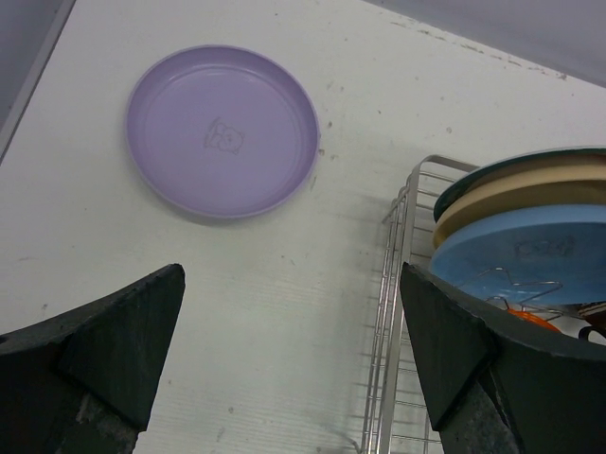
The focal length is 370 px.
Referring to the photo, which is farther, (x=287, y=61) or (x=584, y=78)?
(x=584, y=78)

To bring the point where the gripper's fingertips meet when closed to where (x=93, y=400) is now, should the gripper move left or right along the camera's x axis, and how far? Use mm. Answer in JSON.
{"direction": "left", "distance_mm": 44}

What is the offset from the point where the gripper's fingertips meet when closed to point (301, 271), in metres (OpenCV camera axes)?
(0.000, 0.020, 0.240)

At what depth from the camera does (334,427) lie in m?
0.358

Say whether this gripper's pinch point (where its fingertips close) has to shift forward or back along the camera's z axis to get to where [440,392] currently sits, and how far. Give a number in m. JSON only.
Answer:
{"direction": "back", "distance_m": 0.042}

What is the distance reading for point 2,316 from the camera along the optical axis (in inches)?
12.58

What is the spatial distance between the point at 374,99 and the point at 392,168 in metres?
0.094

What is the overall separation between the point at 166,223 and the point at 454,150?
1.181 feet

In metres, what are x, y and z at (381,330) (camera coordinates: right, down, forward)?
(0.075, 0.105, 0.386)

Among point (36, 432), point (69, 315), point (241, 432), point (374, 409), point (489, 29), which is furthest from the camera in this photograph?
point (489, 29)

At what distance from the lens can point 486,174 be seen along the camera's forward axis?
29.5cm

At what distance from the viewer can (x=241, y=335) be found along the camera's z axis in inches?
14.17

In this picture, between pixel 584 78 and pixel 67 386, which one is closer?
pixel 67 386

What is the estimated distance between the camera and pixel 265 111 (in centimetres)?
41.9

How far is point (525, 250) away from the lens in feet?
1.042

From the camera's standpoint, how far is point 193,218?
37.7cm

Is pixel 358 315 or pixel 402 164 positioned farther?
pixel 402 164

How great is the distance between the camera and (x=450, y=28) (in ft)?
1.725

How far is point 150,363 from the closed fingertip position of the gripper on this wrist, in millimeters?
56

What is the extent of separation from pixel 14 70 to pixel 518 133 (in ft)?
1.992

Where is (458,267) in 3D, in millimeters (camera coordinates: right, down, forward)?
(138, 34, 340)

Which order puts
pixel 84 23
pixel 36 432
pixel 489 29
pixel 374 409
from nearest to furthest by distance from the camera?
pixel 36 432 → pixel 374 409 → pixel 84 23 → pixel 489 29

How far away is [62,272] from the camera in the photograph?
1.109 feet

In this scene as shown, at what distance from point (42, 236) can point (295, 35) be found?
1.189ft

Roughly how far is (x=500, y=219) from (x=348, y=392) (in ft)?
0.725

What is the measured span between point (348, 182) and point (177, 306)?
1.022 feet

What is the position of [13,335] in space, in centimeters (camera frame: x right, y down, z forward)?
(-6.7, 2.4, 8.3)
